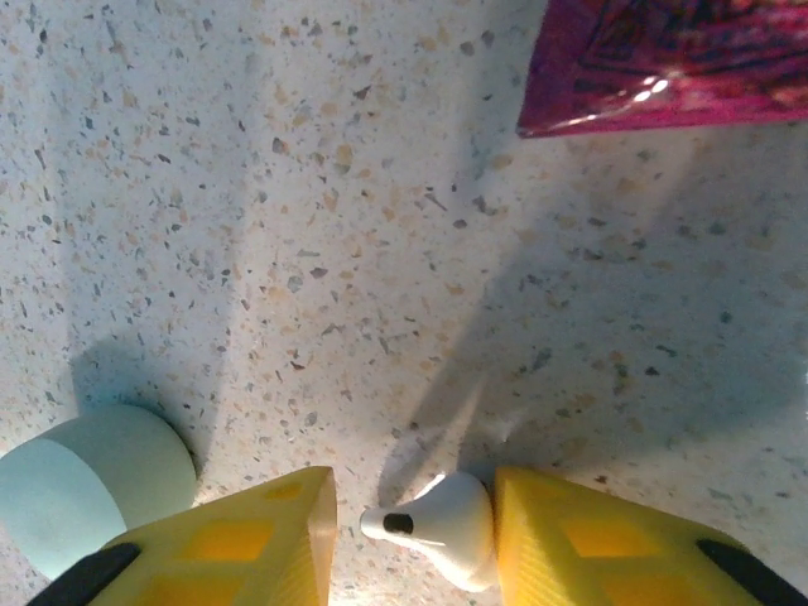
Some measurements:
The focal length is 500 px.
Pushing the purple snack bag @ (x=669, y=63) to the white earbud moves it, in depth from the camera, farther
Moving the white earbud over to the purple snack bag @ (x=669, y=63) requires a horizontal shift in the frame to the right.
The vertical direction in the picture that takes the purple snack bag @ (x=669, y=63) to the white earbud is down.
